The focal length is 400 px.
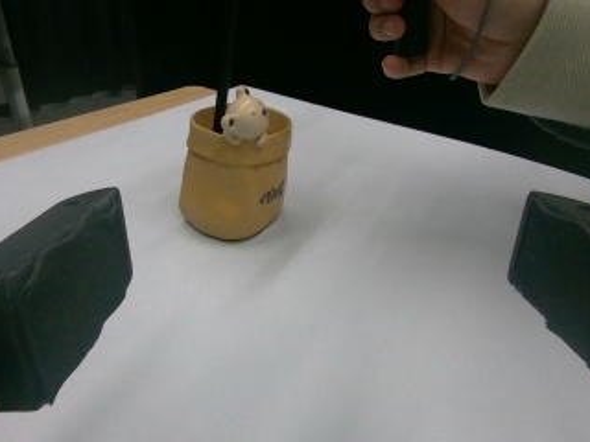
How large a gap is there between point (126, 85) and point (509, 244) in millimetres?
2623

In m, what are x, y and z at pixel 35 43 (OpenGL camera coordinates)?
(-1.279, 0.878, -1.949)

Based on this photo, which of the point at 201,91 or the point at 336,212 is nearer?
the point at 336,212

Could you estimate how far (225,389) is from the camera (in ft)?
0.637

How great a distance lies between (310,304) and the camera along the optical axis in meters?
0.249

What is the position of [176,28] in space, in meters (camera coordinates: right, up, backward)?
(-0.383, 0.619, -1.278)

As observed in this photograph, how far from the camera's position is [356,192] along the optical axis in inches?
14.95

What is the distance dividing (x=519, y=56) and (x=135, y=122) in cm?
38.8

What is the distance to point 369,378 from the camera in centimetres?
20.9

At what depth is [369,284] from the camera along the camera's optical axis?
0.271 m

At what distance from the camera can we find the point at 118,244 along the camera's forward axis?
3.06 inches

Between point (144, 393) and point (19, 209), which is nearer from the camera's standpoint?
point (144, 393)

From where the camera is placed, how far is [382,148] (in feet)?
1.584

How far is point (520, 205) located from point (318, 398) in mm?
305

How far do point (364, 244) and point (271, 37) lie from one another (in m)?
0.883

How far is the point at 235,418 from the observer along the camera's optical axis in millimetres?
183

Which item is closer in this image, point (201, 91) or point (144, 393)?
point (144, 393)

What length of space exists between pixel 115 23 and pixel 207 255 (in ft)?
8.175

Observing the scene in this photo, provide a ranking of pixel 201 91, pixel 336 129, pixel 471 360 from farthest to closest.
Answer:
pixel 201 91 → pixel 336 129 → pixel 471 360

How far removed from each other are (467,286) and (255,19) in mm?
995

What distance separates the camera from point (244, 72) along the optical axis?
113.9 cm

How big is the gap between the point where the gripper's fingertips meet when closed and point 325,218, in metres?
0.225

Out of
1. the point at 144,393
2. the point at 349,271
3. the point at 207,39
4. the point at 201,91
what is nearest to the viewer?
the point at 144,393

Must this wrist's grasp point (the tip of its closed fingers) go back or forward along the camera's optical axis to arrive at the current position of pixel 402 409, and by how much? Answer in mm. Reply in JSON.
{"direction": "forward", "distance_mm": 84}

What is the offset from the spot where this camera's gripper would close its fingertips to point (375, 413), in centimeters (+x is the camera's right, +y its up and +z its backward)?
(3.0, -9.1, -8.1)

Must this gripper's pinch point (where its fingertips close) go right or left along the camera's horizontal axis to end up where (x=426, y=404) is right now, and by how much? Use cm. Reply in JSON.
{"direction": "right", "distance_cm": 5.7}

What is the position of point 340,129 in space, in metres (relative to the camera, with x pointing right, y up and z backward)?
(0.059, 0.119, -0.522)
